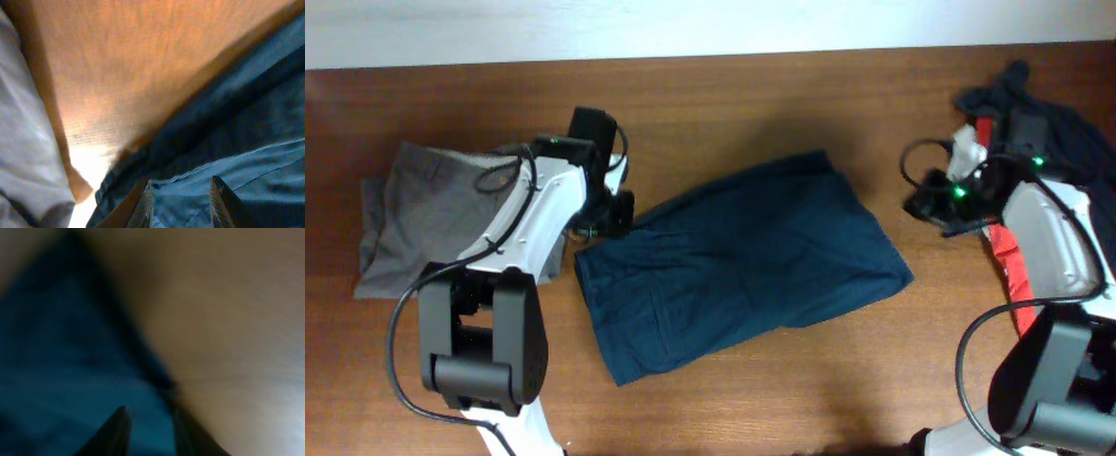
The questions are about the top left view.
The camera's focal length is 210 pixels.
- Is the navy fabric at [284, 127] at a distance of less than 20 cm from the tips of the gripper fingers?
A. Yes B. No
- A. Yes
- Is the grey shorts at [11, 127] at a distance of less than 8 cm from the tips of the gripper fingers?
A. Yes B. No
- B. No
